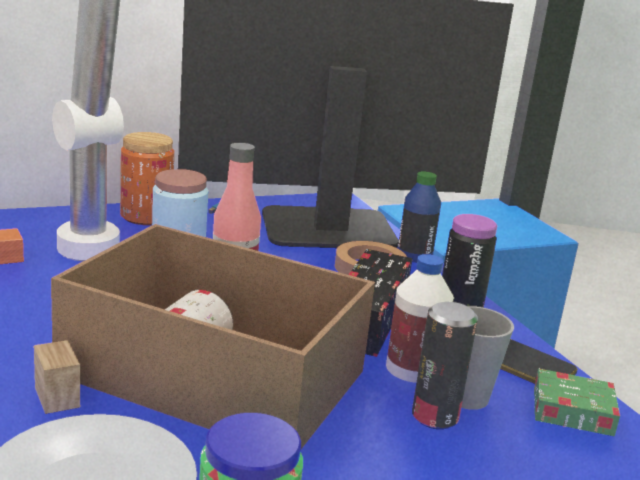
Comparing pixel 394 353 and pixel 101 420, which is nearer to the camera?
pixel 101 420

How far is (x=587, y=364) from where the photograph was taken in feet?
9.17

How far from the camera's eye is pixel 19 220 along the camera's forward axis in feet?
4.47

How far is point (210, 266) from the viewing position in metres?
1.07

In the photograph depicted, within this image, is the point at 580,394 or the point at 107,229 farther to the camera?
the point at 107,229

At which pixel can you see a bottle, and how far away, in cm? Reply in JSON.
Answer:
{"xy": [414, 316], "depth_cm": 99.0}

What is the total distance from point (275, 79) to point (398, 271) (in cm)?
39.0

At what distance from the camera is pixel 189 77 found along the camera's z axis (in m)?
1.32

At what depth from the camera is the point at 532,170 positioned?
2.44 metres

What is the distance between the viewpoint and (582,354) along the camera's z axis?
2.86 metres

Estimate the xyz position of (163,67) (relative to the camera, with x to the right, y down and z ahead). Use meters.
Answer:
(-0.262, -0.289, 1.425)

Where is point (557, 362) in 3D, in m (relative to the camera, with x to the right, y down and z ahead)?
(0.303, 0.156, 1.084)

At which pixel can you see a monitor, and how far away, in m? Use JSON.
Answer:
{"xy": [341, 101], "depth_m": 1.346}

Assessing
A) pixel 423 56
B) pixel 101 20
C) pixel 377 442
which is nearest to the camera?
pixel 377 442

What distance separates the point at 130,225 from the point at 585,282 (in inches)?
97.35

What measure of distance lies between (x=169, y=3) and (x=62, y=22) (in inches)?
6.82

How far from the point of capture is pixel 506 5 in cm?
135.4

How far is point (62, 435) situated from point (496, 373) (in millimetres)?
473

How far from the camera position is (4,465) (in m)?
0.78
